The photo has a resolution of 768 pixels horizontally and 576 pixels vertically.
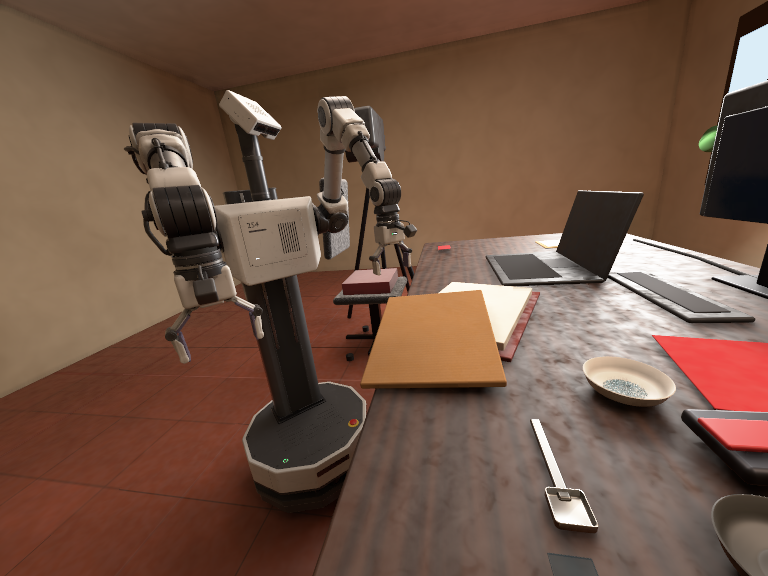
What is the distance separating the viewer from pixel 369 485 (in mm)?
489

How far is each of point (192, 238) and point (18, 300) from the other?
342.2 cm

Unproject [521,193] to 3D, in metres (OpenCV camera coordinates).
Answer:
(1.997, -1.372, 4.327)

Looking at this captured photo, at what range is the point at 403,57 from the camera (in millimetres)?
4068

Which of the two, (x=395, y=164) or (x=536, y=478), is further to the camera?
(x=395, y=164)

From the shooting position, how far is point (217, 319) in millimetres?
3520

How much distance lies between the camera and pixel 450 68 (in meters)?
4.008

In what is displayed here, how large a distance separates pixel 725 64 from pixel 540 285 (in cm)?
396.6

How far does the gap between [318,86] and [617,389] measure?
512.4 centimetres

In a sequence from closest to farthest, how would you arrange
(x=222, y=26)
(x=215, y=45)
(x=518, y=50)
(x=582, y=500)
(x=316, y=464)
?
(x=582, y=500) → (x=316, y=464) → (x=222, y=26) → (x=215, y=45) → (x=518, y=50)

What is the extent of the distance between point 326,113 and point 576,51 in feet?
14.937

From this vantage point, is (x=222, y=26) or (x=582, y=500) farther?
(x=222, y=26)

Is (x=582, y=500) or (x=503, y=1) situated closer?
(x=582, y=500)

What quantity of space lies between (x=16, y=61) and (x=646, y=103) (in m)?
6.519

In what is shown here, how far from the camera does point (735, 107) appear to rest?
3.590 ft

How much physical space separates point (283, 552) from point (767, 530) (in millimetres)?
1300

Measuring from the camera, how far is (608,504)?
423 mm

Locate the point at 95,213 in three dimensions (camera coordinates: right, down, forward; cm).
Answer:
(-293.0, -75.6, 302.5)

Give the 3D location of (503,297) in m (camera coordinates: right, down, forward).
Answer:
(0.444, 0.035, 1.106)

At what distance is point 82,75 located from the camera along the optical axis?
9.723 feet

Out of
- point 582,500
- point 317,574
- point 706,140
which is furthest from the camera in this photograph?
point 706,140

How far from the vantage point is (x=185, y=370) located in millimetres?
2448

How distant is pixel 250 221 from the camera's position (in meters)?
0.965
